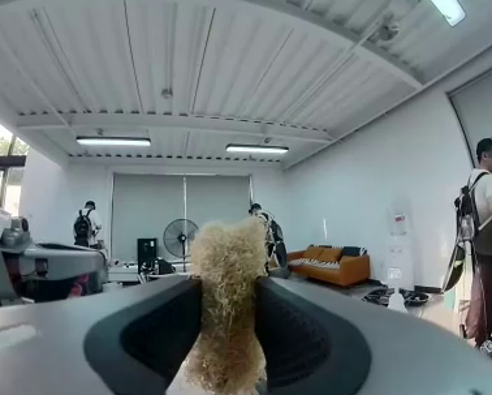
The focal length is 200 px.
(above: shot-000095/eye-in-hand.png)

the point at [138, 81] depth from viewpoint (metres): 1.78
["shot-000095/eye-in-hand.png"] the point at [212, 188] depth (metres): 4.66
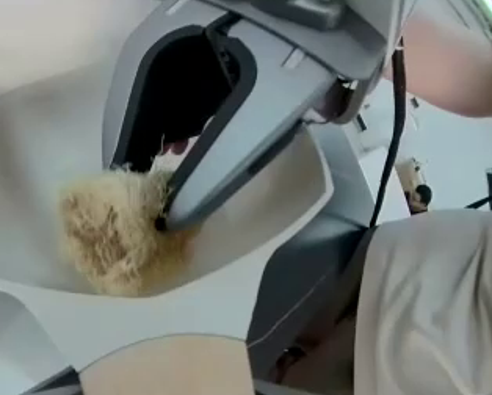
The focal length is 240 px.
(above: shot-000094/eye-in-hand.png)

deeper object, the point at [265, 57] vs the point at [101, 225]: point at [265, 57]
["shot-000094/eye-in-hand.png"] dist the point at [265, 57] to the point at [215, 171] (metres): 0.07
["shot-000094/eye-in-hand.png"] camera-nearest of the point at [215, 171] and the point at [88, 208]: point at [88, 208]
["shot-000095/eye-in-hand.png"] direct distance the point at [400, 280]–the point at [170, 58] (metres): 3.88
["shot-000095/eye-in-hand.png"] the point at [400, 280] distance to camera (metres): 2.27
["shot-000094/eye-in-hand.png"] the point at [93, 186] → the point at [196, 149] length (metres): 0.05
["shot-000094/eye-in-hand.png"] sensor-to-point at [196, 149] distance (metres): 0.12
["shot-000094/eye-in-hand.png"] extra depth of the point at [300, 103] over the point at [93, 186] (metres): 0.03
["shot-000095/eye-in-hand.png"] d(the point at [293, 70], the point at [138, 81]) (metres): 1.75
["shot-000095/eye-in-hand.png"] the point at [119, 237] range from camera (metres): 3.84
